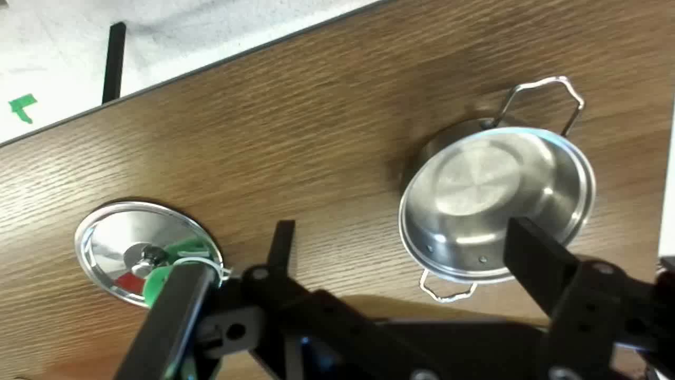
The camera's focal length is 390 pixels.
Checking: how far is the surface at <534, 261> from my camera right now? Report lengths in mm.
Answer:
Roughly 140 millimetres from the viewpoint.
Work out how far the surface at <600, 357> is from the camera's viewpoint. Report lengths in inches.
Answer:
Somewhere near 3.0 inches.
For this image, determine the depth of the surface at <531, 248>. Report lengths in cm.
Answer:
About 14.2 centimetres from the camera.
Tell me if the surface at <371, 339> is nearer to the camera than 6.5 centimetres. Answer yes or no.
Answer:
no
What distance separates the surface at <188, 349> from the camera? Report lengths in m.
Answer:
Roughly 0.090 metres.
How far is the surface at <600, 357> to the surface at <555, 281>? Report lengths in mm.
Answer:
roughly 55 millimetres
